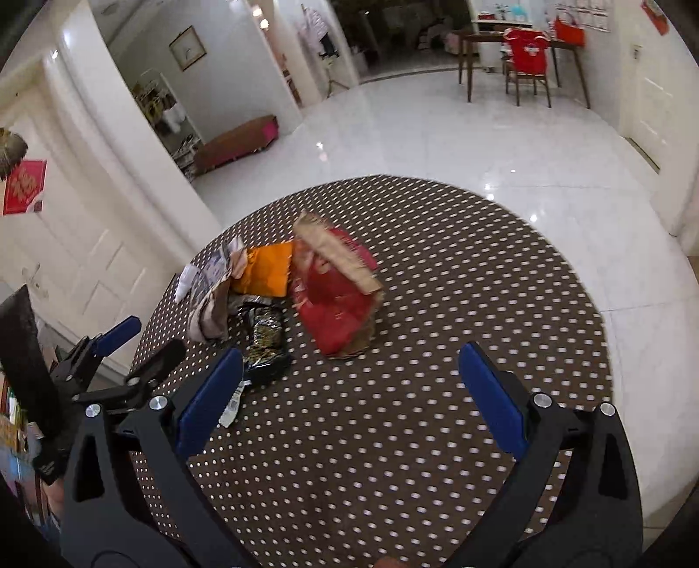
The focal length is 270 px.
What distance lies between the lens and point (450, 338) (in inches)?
7.95

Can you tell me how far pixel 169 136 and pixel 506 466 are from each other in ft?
14.71

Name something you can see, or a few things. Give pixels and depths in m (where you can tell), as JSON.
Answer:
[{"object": "dark foil wrapper", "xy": [265, 336], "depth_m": 0.255}, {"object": "round brown dotted table", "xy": [437, 394], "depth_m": 0.178}, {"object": "red bag", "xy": [337, 298], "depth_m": 0.227}, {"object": "crumpled newspaper", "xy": [209, 298]}, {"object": "orange packet", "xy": [267, 271], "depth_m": 0.296}]

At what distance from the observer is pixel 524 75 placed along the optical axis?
1690 mm

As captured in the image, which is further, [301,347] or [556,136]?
[556,136]

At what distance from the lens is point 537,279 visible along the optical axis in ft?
0.66

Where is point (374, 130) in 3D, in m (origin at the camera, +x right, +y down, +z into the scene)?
(0.222, -1.325, 2.259)

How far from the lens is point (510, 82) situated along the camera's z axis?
7.391 ft

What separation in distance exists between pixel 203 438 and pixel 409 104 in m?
3.21

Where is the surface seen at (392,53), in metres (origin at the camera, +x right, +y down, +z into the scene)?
(0.821, -4.284, 3.912)

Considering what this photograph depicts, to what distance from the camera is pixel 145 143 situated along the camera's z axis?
119.4 cm

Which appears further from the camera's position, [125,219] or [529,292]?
[125,219]

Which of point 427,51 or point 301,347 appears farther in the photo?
point 427,51

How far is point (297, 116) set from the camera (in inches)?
121.67

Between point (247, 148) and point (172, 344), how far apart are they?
3.36m

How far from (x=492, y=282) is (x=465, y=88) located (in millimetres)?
3489

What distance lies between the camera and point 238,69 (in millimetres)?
2394

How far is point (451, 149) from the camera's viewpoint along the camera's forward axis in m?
1.71
